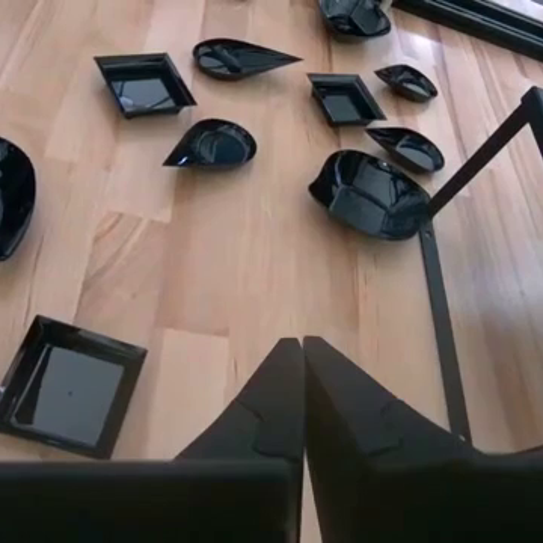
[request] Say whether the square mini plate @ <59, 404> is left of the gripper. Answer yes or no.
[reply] yes
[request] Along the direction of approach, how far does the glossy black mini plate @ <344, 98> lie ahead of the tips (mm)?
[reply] 396 mm from the fingertips.
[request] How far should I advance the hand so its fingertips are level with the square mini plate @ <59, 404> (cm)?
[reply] 11.6 cm forward.
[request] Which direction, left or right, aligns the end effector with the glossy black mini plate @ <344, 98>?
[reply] Easy: right.
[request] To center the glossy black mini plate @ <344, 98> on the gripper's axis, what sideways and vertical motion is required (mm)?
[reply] The gripper should go 73 mm right and 51 mm up.
